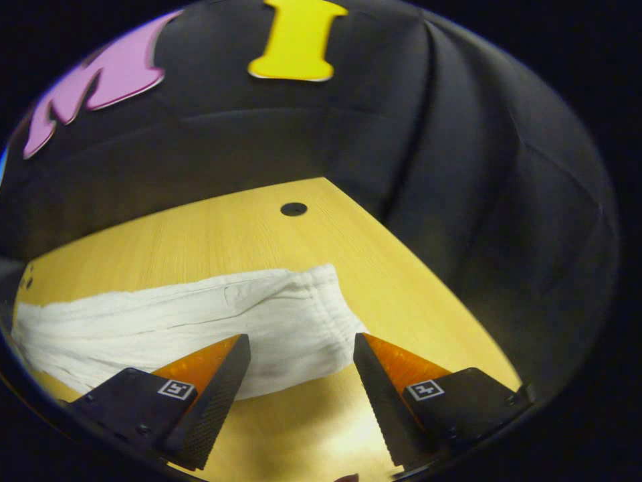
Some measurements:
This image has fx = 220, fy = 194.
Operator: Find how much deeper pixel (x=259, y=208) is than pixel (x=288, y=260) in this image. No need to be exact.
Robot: 114 mm farther.
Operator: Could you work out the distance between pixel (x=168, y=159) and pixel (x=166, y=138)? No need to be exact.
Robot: Looks like 54 mm.
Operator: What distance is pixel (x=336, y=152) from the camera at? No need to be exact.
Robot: It's 485 mm away.
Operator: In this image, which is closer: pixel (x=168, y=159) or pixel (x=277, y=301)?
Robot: That would be pixel (x=277, y=301).
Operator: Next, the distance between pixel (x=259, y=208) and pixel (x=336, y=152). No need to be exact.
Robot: Around 243 mm.
